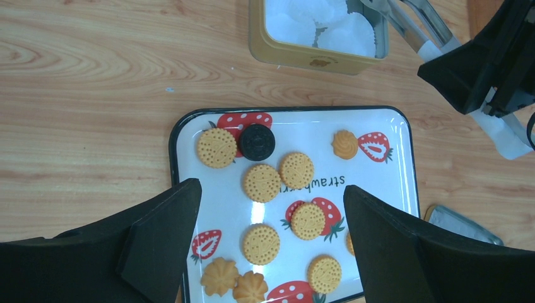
Input: Should the gripper head right in the camera's view if it wants to get sideways closer to the golden cookie at [216, 144]?
Output: No.
Input: If this image were spun half a turn, would the gripper appear right of the golden cookie at [216, 144]?
Output: No.
